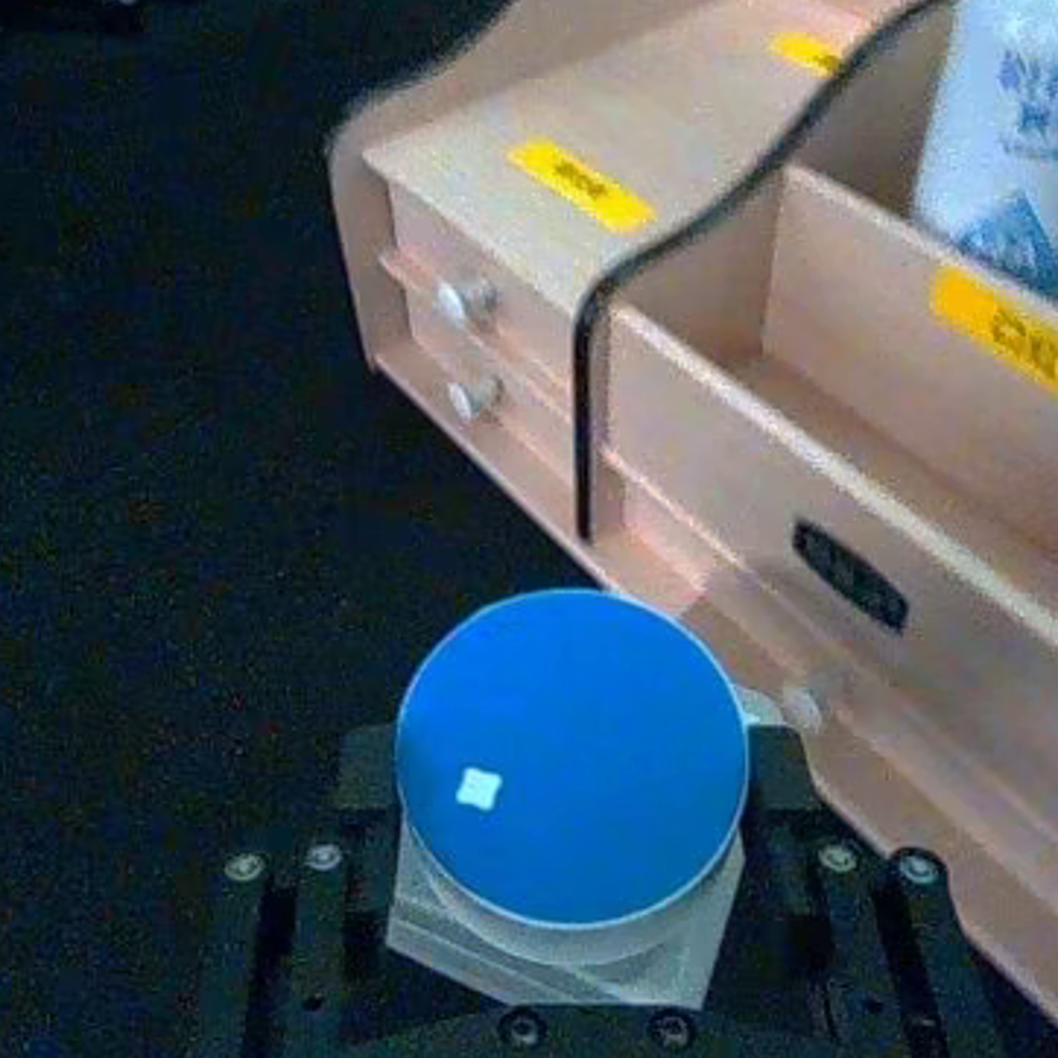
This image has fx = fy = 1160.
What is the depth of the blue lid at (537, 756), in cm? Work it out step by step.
Physical size: about 4.5 cm
Edge pixels: (398, 756), (746, 756)
Size in pixels = 746 - 398 = 348 px
Distance = focal length * physical size / size in pixels = 1160 * 4.5 / 348 = 15.0 cm
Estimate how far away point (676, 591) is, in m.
0.313
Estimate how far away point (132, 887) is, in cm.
26.8
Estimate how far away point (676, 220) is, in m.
0.306
